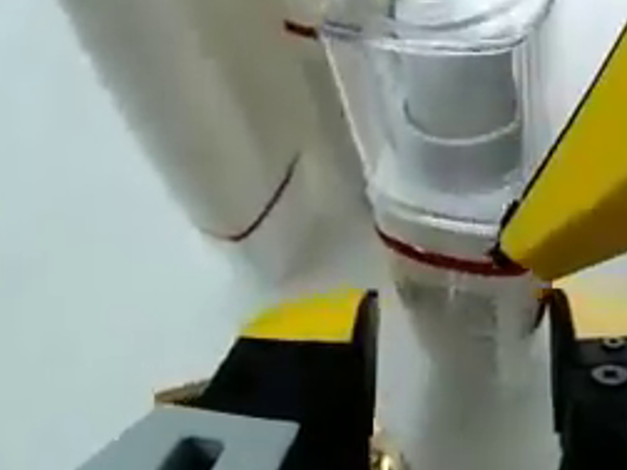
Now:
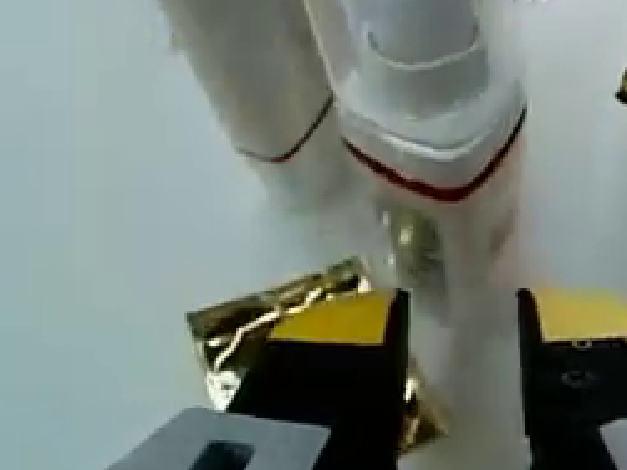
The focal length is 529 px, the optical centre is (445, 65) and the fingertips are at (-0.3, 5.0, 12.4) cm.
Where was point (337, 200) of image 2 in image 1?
[298, 281]
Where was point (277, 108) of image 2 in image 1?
[232, 185]
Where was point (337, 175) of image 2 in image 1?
[298, 256]
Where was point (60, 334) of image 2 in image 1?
[31, 407]
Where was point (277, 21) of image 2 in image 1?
[225, 95]
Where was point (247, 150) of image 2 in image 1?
[207, 229]
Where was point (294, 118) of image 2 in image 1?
[251, 195]
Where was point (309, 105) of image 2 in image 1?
[266, 183]
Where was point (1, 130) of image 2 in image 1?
out of view
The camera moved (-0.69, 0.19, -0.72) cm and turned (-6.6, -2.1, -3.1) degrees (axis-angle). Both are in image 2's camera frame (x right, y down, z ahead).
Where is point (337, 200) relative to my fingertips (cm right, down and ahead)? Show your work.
Same point in image 1: (298, 281)
Lens distortion: too large to triangulate
Depth ≈ 17.8 cm
Right of the camera ≈ -3.8 cm
Down from the camera ≈ 4.7 cm
From the fingertips = (right, down, depth) - fingertips = (-3.8, 4.7, 17.8) - (-0.3, 5.0, 12.4) = (-3.5, -0.3, 5.4) cm
Between the fingers? no
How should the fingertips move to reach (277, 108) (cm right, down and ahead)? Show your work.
Same point in image 1: (232, 185)
Lens distortion: too large to triangulate
Depth ≈ 14.2 cm
Right of the camera ≈ -4.7 cm
Down from the camera ≈ 1.2 cm
From the fingertips = (right, down, depth) - fingertips = (-4.7, 1.2, 14.2) - (-0.3, 5.0, 12.4) = (-4.4, -3.8, 1.8) cm
Between the fingers? no
